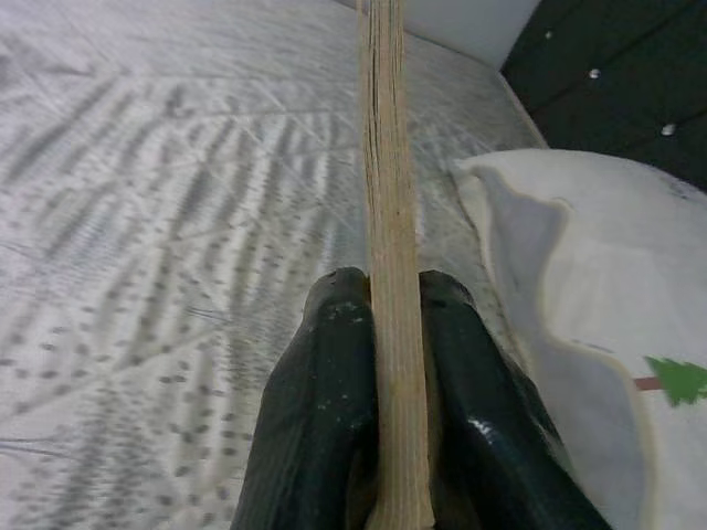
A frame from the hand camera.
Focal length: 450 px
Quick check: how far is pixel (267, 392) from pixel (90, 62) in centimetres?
65.2
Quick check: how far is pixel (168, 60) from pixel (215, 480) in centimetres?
58.6
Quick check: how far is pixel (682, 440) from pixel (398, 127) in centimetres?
33.8
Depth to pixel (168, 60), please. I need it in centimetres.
63.9
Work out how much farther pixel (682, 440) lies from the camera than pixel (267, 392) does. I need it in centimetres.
23.8
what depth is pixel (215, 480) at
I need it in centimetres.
28.3
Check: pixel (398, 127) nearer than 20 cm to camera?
yes
